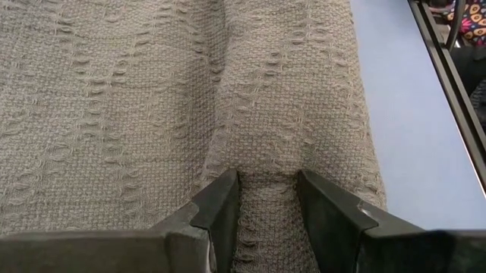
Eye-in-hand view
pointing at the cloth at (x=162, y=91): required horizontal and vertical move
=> Left by 55 mm, up by 34 mm.
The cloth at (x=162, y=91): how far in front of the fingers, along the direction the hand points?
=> 37 mm.
